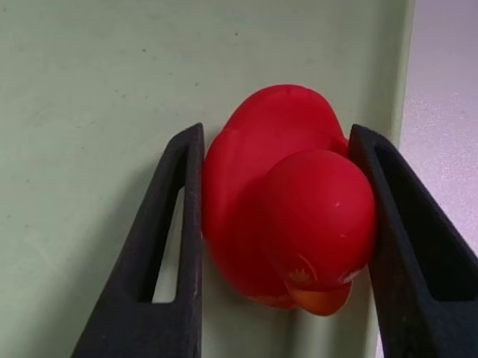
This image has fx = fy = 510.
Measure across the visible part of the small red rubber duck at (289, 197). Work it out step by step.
Physical size ≈ 5.1 cm
Opposite edges: (289, 84), (289, 307)
Apparent size = 307 - 84 = 223 px
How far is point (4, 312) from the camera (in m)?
0.117
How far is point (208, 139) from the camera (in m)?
0.139
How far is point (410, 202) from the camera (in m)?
0.098
